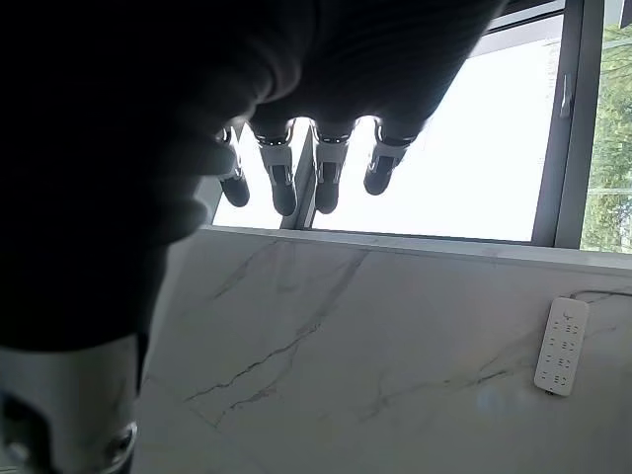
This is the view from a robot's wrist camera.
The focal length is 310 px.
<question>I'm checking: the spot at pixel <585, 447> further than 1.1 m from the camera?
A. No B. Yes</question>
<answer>A</answer>
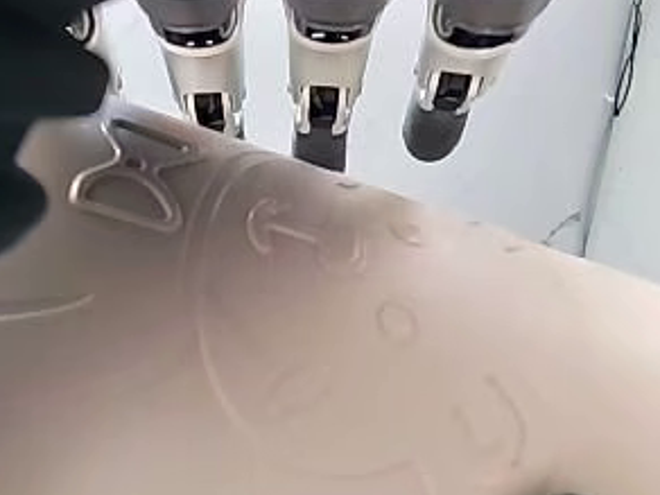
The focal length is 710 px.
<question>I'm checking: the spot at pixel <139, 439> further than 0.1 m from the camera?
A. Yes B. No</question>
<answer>B</answer>
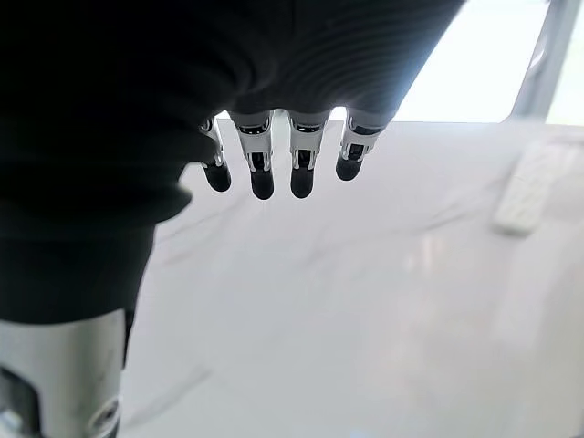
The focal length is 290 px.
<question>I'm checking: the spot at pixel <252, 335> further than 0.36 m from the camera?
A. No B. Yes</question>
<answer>B</answer>
